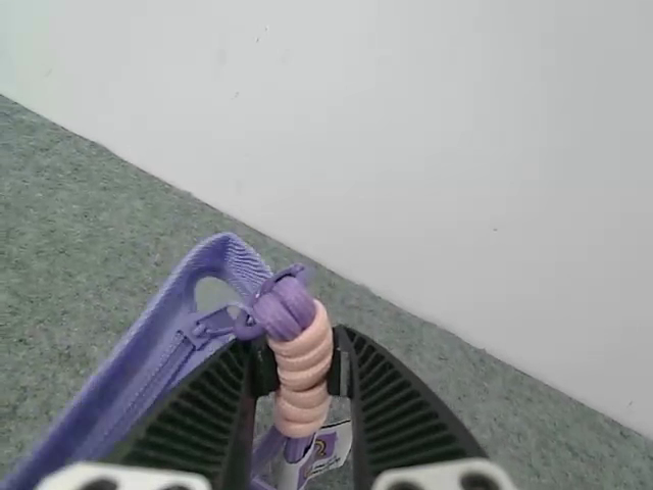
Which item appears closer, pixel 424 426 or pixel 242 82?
pixel 424 426

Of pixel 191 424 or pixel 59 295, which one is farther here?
pixel 59 295

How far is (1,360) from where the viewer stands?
305mm

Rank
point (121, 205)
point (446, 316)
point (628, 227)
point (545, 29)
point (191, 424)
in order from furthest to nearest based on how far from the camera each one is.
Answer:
point (446, 316)
point (121, 205)
point (628, 227)
point (545, 29)
point (191, 424)

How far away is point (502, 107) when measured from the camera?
37.5 cm

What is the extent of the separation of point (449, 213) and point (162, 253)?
0.269m

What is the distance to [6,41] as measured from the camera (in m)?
0.462

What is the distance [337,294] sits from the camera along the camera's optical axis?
47.3cm

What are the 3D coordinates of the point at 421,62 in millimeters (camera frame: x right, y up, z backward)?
(69, 148, -373)

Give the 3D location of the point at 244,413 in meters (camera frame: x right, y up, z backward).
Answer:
(-0.020, -0.036, -0.098)

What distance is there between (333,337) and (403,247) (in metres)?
0.357

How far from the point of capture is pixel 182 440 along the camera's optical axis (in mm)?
83

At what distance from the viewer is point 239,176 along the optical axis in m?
0.475

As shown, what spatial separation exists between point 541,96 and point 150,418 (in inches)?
14.62

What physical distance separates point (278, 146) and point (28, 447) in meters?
0.305

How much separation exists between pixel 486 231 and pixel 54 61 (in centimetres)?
45.8

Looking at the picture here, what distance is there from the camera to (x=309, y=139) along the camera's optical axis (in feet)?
1.423

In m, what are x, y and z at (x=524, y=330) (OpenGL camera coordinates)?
(0.195, -0.088, -0.479)

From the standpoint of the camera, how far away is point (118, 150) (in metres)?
0.497

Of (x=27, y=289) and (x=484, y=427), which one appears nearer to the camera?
(x=27, y=289)

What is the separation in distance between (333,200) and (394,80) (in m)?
0.131

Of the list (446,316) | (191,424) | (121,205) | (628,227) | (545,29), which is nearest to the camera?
(191,424)

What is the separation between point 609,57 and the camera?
1.108 feet
